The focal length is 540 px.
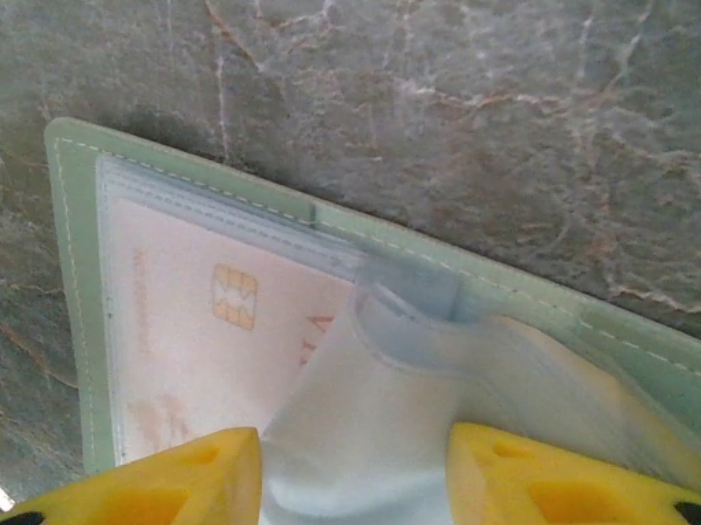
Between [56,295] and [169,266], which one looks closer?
[169,266]

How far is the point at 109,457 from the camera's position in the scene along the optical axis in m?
0.153

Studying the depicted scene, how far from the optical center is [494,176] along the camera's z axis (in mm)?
76

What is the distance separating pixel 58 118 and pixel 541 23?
0.329ft

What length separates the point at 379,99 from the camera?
79 millimetres

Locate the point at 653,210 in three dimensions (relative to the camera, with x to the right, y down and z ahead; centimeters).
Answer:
(3.9, -0.7, 6.8)

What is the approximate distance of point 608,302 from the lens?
75 mm

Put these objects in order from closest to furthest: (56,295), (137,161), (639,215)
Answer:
(639,215) → (137,161) → (56,295)

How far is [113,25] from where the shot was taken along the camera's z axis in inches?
3.88

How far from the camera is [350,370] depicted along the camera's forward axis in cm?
8.9

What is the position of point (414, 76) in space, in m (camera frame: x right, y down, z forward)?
(0.009, -0.027, 0.076)

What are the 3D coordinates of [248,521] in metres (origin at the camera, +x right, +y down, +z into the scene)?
(-0.016, 0.041, 0.086)

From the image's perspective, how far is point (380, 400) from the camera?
0.293 ft

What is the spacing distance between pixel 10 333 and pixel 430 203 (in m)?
0.146

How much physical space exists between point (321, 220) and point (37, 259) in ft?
0.312

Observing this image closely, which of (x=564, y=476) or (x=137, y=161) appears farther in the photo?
(x=137, y=161)

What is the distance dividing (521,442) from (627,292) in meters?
0.027

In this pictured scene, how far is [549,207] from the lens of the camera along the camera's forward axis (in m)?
0.074

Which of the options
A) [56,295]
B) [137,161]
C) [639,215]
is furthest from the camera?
[56,295]

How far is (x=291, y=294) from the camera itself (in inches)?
3.57

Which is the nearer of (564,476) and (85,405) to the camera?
(564,476)

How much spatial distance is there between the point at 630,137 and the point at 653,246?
0.014 meters

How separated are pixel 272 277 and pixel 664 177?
0.059 metres
